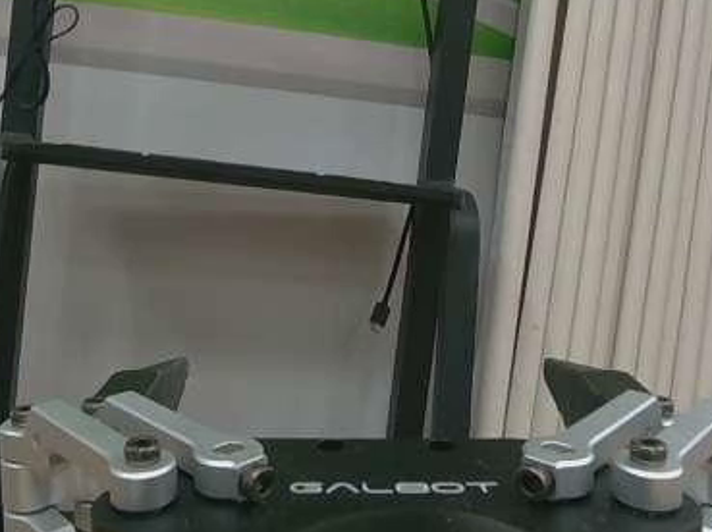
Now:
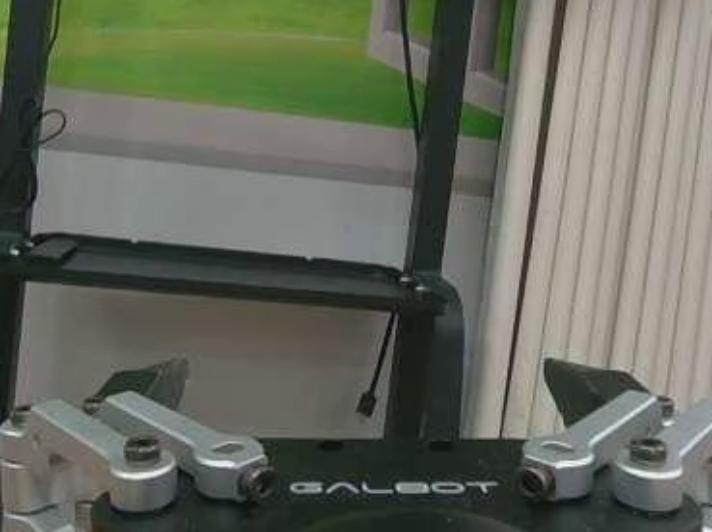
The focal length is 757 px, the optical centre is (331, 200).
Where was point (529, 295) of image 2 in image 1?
[544, 206]
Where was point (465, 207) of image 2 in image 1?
[478, 128]
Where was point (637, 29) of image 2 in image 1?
out of view
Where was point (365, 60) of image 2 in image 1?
out of view
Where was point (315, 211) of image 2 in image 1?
[327, 129]
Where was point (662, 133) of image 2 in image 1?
[678, 43]
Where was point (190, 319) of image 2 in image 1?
[200, 237]
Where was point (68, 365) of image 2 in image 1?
[77, 282]
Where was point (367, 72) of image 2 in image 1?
out of view
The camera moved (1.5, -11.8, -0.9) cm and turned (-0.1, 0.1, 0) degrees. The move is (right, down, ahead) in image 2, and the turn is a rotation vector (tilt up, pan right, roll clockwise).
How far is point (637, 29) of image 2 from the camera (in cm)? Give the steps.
In image 1: out of view, so can't triangulate
Estimated depth ≈ 96.0 cm
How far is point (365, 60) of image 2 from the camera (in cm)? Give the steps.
In image 1: out of view, so can't triangulate
Estimated depth ≈ 106.5 cm
